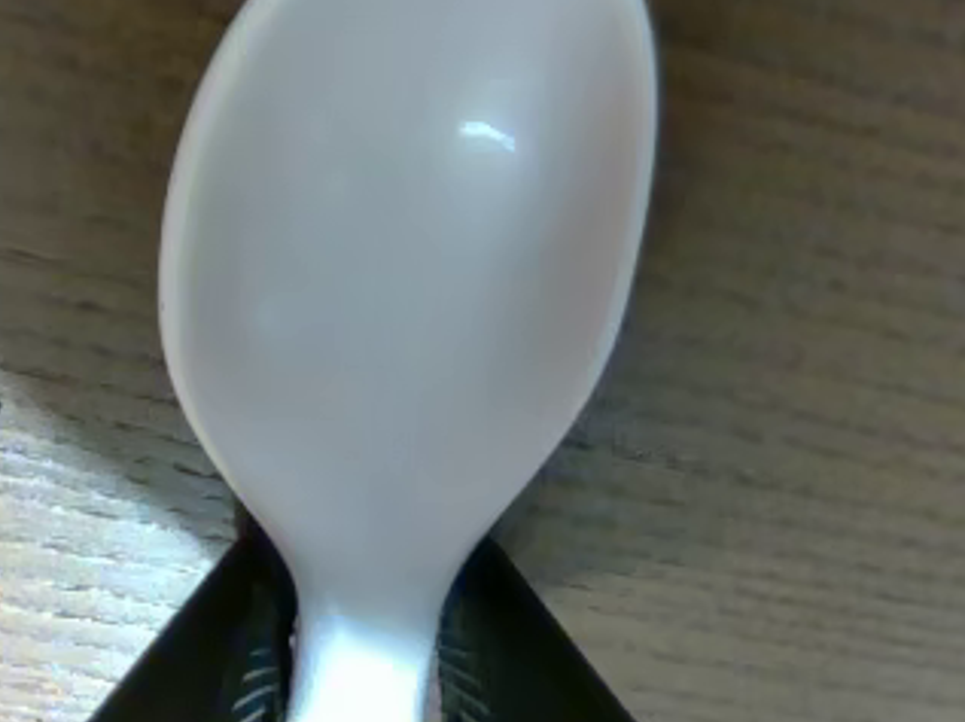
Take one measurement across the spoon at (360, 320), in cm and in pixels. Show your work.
Physical size ~ 3.6 cm
Edges: (158, 276), (598, 373)
Apparent size = sqrt((598 - 158)**2 + (373 - 276)**2) = 451 px
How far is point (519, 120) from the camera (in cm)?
6.8
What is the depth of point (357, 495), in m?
0.084
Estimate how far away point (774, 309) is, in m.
0.079
